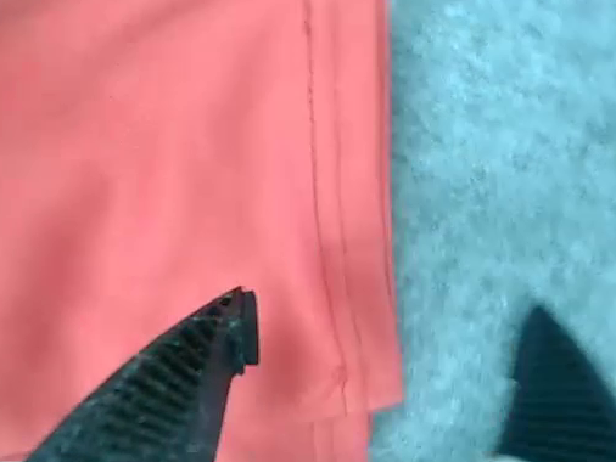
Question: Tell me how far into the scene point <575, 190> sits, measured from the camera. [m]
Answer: 0.179 m

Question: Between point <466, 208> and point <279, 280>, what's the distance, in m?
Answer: 0.063 m

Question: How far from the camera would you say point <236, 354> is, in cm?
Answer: 12.3 cm

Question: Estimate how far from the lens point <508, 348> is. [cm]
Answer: 18.5 cm

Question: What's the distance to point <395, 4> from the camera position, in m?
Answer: 0.165 m

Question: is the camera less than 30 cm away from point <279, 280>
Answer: yes

